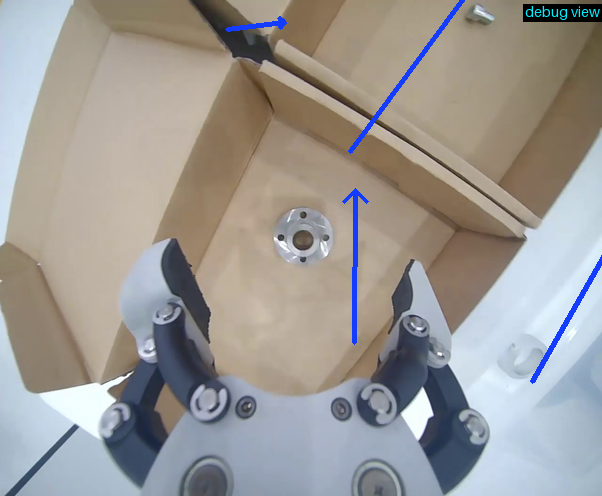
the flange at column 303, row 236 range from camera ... 8.0 in.
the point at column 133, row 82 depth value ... 6.7 in.
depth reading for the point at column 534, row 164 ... 6.6 in.
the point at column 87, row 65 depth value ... 8.7 in.
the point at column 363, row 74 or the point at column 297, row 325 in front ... The point at column 363, row 74.
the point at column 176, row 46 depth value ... 6.0 in.
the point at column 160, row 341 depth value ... 2.7 in.
